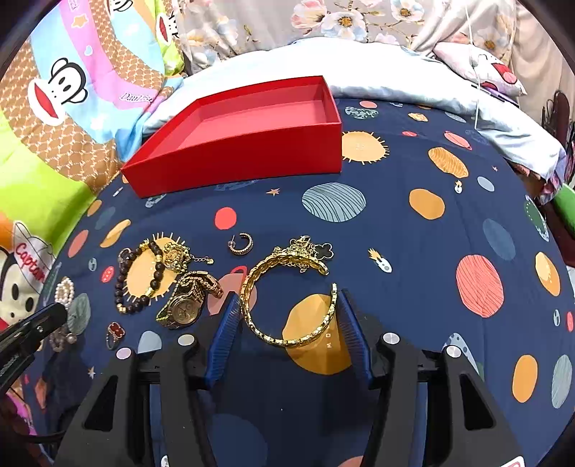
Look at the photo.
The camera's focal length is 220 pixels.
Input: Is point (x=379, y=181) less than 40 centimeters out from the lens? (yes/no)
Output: Yes.
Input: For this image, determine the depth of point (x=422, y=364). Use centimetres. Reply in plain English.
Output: Close to 6.3 centimeters.
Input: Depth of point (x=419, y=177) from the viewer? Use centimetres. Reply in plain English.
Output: I'd estimate 18.1 centimeters.
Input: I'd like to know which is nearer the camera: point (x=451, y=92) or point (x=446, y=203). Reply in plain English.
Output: Point (x=446, y=203), by the look of it.
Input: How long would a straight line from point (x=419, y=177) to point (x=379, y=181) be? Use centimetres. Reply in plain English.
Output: 4.5 centimeters
